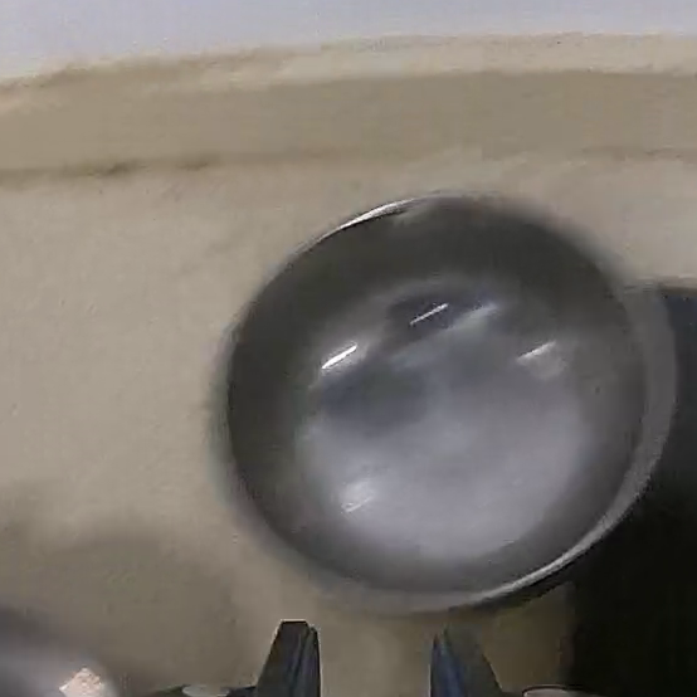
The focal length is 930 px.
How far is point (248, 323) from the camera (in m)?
0.25
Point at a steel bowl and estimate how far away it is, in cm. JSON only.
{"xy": [448, 394], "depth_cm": 25.8}
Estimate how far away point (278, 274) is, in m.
0.26
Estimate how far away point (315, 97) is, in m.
0.32
